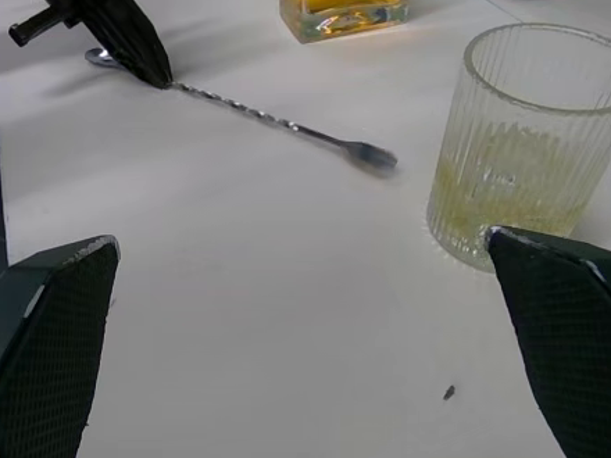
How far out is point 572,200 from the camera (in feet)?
0.798

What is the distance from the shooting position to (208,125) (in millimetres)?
346

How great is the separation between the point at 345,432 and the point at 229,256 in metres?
0.102

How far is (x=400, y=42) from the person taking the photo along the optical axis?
1.380 ft

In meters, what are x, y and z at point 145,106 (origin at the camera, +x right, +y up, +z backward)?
(-0.108, 0.083, -0.358)

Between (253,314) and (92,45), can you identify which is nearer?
(253,314)

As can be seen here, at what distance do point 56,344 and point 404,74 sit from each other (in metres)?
0.358

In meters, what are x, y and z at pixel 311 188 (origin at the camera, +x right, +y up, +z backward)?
(0.003, 0.023, -0.310)

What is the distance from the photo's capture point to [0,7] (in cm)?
44.6

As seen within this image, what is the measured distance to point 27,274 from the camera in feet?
0.231

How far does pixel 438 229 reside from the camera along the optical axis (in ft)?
0.912

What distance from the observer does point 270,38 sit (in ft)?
1.381

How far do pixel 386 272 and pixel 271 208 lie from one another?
7.1 cm

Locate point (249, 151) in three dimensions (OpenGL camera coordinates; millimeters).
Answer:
(-34, 47, -330)

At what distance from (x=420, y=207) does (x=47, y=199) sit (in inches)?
8.18

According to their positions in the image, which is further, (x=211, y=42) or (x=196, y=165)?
(x=211, y=42)

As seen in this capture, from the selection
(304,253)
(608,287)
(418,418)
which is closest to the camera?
(608,287)

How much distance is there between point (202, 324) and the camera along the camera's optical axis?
0.248 metres

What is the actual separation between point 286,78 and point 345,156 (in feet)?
0.300

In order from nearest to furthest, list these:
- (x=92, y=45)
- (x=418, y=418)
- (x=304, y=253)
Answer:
(x=418, y=418) → (x=304, y=253) → (x=92, y=45)

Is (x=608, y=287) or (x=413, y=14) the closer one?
(x=608, y=287)

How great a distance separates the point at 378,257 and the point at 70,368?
0.708 feet

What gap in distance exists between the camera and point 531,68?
255mm
